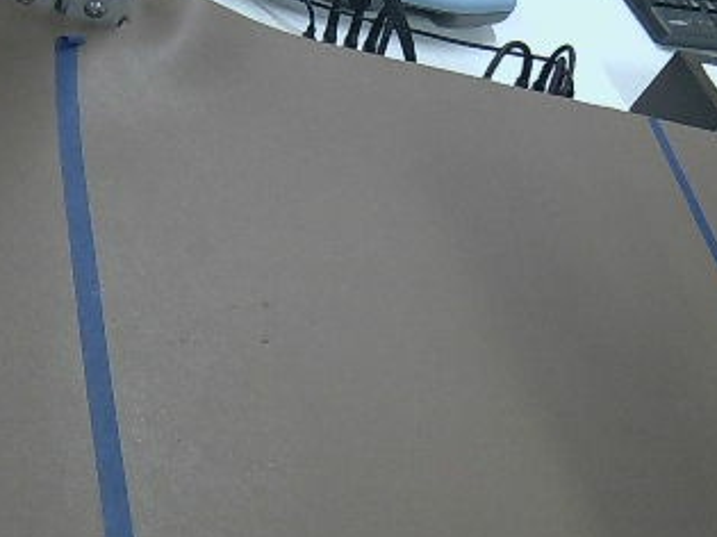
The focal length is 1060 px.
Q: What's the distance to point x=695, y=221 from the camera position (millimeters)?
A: 667
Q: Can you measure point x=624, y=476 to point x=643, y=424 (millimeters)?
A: 39
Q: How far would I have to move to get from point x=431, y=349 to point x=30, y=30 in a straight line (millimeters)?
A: 240
